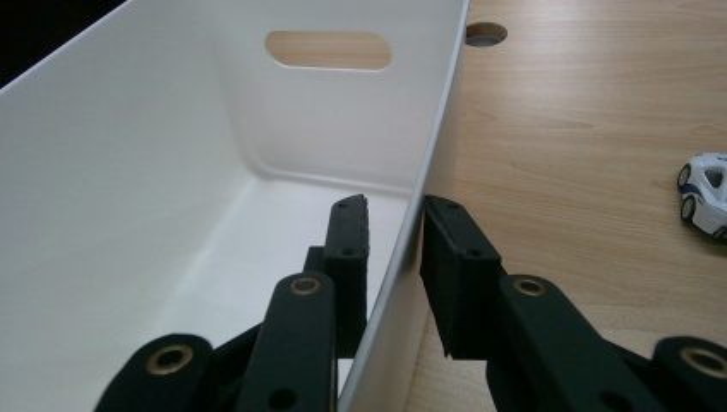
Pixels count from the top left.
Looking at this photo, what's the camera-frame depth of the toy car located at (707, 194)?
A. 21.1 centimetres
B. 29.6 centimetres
A
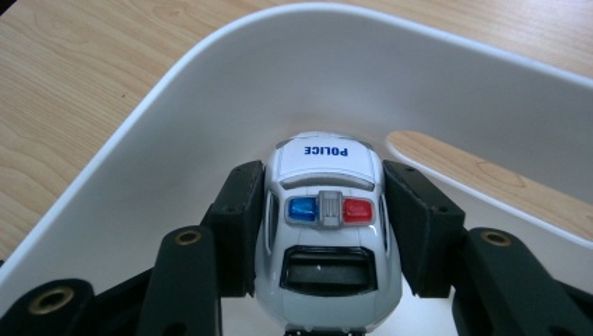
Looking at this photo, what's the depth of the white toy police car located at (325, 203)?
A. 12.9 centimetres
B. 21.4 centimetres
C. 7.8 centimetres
C
